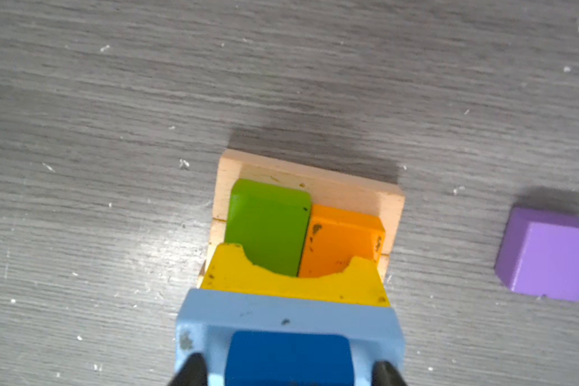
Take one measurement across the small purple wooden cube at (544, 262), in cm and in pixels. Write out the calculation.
Physical span ≈ 3.3 cm
Opposite edges: (535, 295), (559, 213)
Apparent span = √((559 − 535)² + (295 − 213)²) = 85 px
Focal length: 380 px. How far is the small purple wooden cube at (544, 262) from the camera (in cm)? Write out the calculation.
Depth = focal length × physical span / apparent span = 380 × 3.3 / 85 = 14.8 cm
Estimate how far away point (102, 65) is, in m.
0.156
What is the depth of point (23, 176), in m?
0.170
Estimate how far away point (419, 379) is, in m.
0.187
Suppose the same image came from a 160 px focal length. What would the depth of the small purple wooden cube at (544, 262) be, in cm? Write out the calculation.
Depth = focal length × physical span / apparent span = 160 × 3.3 / 85 = 6.2 cm
